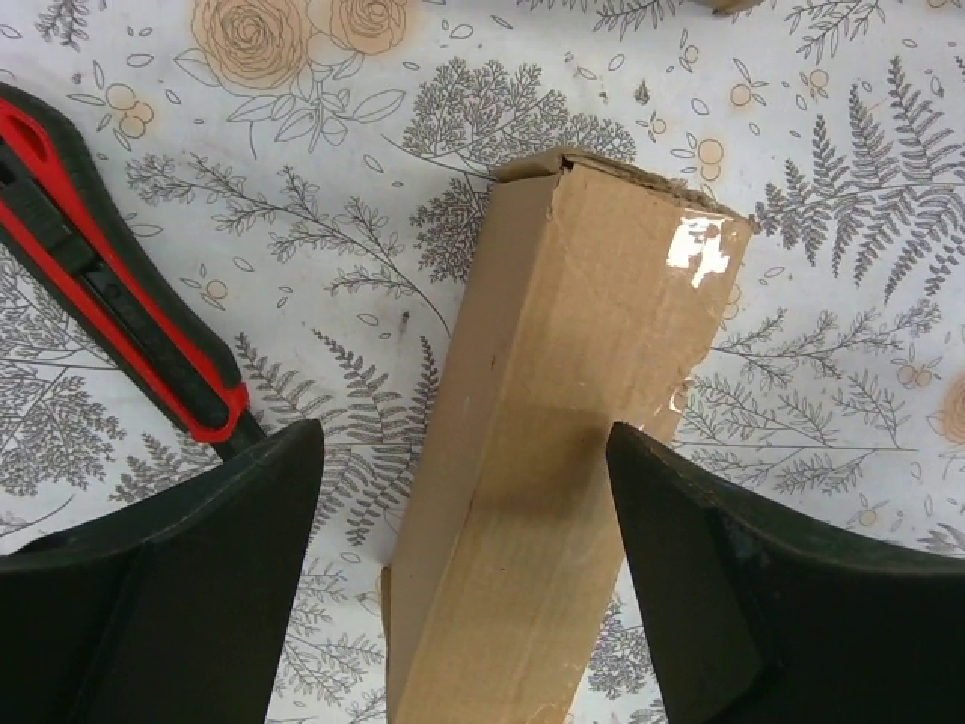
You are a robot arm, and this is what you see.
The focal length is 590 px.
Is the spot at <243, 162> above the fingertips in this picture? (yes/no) Yes.
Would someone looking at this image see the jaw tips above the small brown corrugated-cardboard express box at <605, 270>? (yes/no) No.
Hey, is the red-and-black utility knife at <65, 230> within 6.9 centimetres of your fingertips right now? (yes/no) No.
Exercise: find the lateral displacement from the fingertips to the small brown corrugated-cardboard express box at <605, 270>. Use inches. 1.4 inches right.
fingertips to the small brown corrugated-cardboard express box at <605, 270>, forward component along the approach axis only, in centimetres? Roughly 3.1 centimetres.
